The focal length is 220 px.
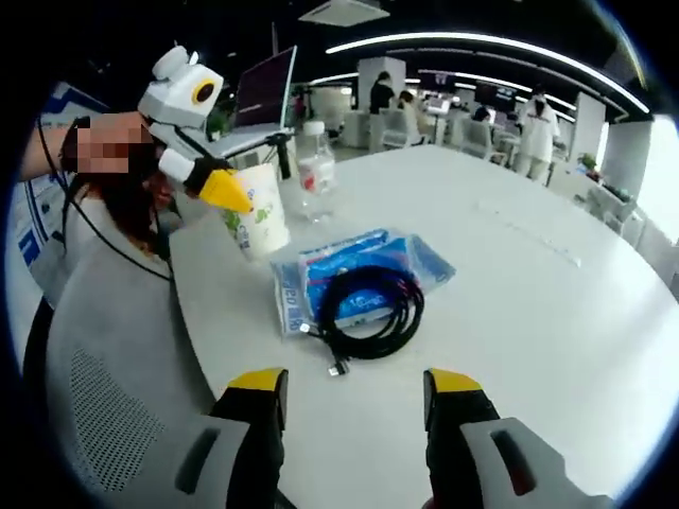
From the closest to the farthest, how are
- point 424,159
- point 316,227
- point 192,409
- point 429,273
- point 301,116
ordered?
point 192,409
point 429,273
point 316,227
point 424,159
point 301,116

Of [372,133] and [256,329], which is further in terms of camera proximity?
[372,133]

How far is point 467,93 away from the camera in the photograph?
219.4 cm

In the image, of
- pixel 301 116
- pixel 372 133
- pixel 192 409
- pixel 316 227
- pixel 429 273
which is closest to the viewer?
pixel 192 409

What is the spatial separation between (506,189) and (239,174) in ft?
2.41

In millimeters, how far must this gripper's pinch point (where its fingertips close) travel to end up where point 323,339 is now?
88

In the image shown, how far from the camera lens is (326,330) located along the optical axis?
0.21 m

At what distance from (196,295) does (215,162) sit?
0.672 feet

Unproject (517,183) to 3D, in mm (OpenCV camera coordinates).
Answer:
(618, -295, 622)

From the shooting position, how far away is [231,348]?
0.698ft

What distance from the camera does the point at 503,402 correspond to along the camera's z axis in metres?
0.15

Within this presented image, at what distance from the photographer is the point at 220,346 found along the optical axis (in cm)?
21.4

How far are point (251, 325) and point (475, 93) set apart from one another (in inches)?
142.92

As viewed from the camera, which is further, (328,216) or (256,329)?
(328,216)

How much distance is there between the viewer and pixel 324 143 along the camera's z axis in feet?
1.06

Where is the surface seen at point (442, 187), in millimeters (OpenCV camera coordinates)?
(247, -203, 536)

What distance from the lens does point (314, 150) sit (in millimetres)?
319

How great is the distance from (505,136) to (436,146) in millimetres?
2415

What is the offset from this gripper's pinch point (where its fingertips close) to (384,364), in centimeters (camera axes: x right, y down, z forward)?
(2.2, 4.2, 7.4)

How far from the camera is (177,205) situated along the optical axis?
1.25 metres

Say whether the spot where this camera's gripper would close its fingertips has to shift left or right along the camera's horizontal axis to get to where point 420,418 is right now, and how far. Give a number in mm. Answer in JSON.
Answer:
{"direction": "right", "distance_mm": 51}

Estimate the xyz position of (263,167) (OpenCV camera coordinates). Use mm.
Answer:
(-80, -90, 185)

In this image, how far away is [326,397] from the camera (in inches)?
6.99

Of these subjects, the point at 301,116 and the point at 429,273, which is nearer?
the point at 429,273

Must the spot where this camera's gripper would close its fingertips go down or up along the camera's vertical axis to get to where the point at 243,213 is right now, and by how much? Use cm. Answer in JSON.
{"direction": "up", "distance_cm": 10.1}

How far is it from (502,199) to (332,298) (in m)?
0.55

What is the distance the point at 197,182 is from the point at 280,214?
8.7 centimetres
